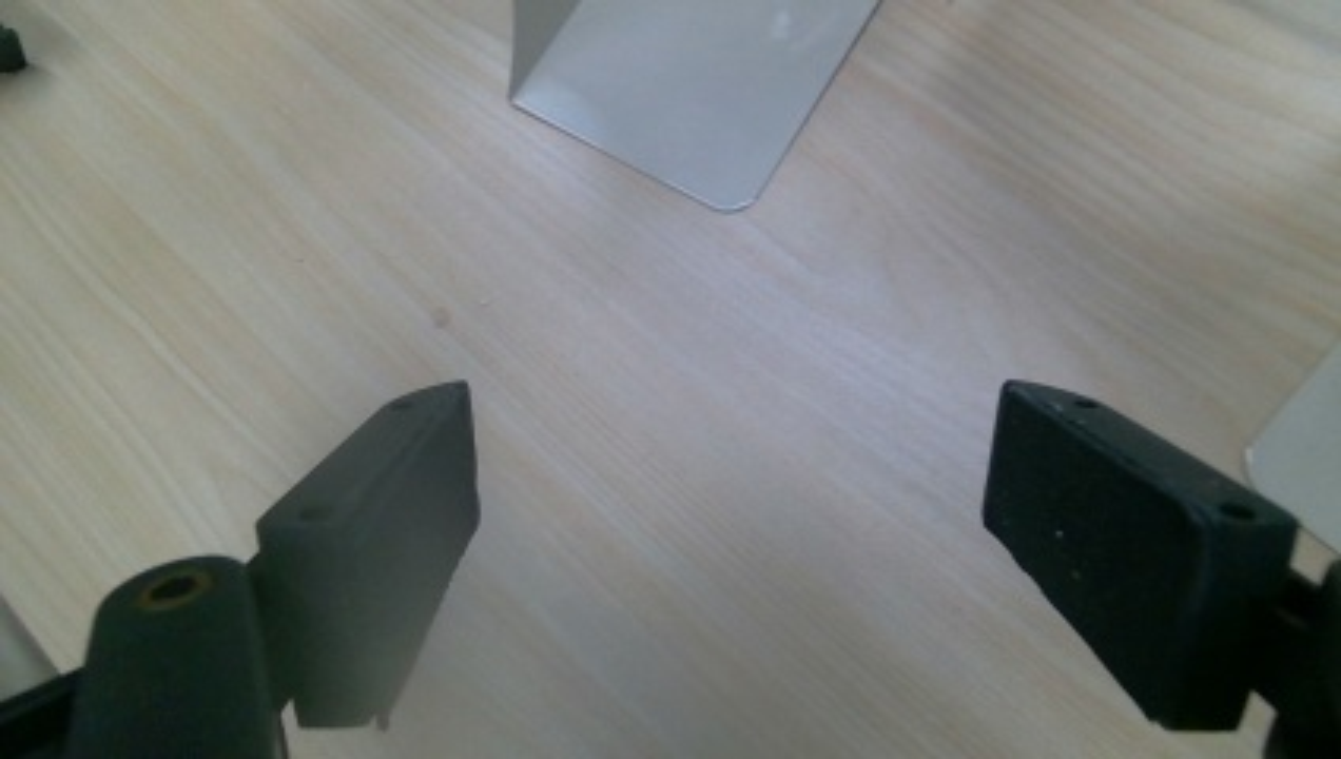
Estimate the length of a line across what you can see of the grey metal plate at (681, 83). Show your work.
True size ≈ 9.1 cm
Opposite edges: (520, 105), (814, 105)
Size in pixels = 814 − 520 = 294 px
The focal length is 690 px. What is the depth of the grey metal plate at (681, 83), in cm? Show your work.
Depth = focal length × true size ÷ size in pixels = 690 × 9.1 ÷ 294 = 21.4 cm
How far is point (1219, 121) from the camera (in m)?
0.19
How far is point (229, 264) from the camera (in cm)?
22.2
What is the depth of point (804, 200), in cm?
20.0
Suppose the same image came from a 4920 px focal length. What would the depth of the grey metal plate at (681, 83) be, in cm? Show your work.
Depth = focal length × true size ÷ size in pixels = 4920 × 9.1 ÷ 294 = 152.3 cm
